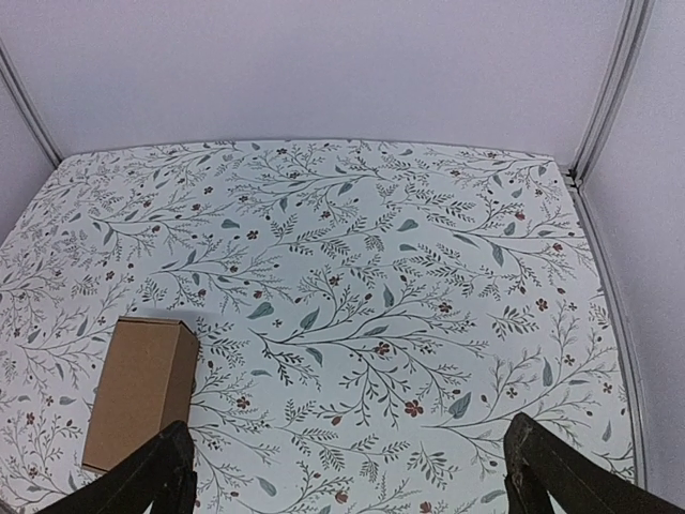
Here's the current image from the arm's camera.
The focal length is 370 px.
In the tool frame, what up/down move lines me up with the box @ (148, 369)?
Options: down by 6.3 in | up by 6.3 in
down by 6.3 in
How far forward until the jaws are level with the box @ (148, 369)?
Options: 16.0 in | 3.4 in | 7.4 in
7.4 in
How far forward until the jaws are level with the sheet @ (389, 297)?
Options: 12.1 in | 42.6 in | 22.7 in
12.1 in
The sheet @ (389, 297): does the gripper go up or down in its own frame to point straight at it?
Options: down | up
down
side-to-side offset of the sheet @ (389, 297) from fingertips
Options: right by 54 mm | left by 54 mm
right by 54 mm
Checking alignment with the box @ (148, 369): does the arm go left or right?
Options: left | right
left
